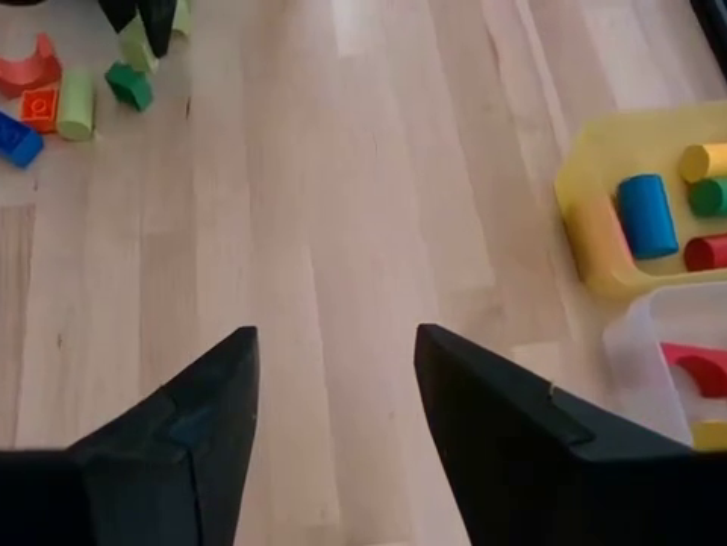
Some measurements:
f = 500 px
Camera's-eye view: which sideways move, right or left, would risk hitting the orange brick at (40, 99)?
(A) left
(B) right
A
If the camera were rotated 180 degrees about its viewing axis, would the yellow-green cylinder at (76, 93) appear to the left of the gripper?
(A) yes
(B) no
B
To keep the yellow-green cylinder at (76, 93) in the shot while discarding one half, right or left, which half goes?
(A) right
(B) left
A
